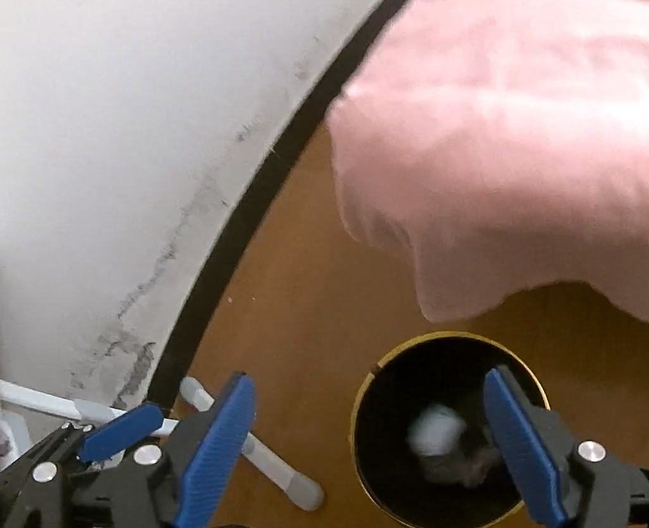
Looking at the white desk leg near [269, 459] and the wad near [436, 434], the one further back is the white desk leg.
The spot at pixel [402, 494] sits 44cm from the camera.
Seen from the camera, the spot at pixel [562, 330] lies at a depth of 55cm.
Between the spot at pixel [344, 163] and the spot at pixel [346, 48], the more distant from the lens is the spot at pixel [346, 48].
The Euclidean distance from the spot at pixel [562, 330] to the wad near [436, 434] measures 28cm.
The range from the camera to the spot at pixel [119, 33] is 67cm.
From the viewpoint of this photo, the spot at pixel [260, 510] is 73cm away.
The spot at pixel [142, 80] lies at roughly 75cm from the camera.
